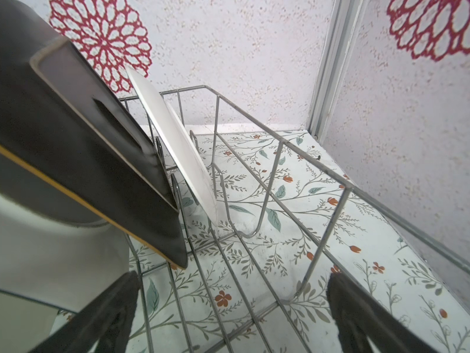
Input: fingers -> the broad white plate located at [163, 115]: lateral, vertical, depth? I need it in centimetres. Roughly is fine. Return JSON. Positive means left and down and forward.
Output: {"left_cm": 5, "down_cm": -5, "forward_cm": 10}
